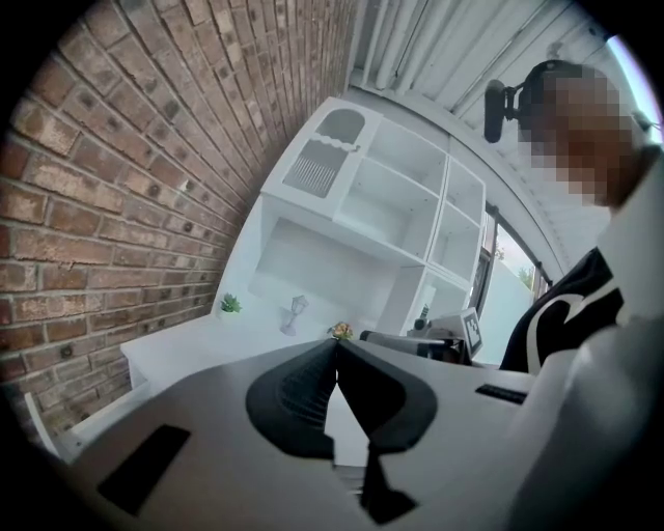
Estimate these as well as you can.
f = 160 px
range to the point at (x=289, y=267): 82 cm
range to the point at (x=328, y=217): 54 cm
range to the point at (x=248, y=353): 41 cm
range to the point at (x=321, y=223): 63 cm
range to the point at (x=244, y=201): 64 cm
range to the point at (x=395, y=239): 82 cm
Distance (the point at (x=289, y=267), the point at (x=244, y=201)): 40 cm
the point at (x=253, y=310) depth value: 71 cm
